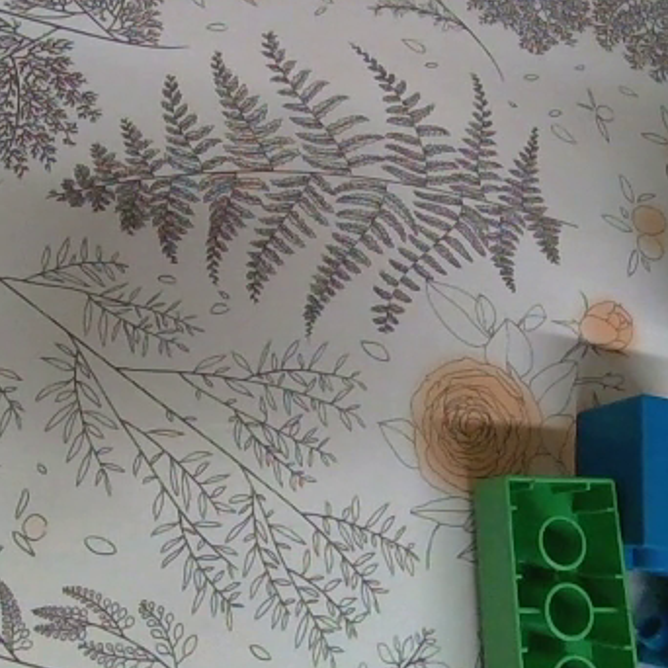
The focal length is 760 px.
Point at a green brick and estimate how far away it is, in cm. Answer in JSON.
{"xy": [567, 608], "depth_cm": 19.0}
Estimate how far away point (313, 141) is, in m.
0.241
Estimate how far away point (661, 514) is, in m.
0.188
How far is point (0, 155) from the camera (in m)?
0.218
